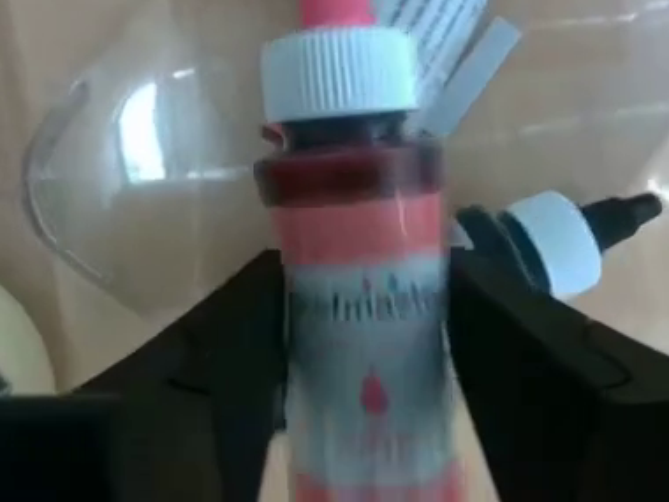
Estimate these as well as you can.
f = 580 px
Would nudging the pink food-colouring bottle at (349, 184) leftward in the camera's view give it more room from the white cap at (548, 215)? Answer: yes
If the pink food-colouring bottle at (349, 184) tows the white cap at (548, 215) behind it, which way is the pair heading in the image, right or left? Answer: left
